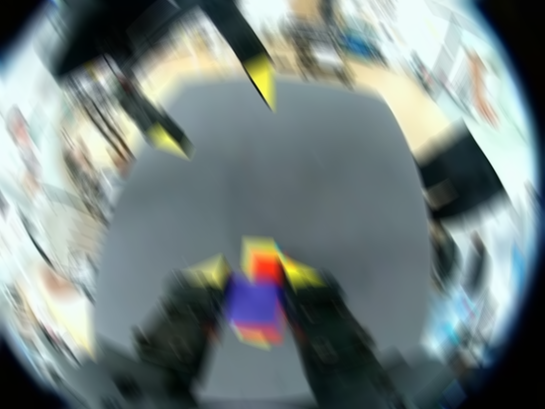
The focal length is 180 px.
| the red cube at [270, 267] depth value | 13.0 centimetres. |
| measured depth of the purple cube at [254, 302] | 9.1 centimetres. |
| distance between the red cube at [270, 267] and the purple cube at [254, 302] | 4.1 centimetres. |
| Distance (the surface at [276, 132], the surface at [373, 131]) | 23.8 centimetres. |
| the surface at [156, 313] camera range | 20.5 centimetres. |
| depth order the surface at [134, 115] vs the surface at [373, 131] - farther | The surface at [373, 131]. |
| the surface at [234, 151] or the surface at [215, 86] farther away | The surface at [215, 86]. |
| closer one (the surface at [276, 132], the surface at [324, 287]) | The surface at [324, 287]. |
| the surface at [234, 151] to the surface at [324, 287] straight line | 29.6 centimetres. |
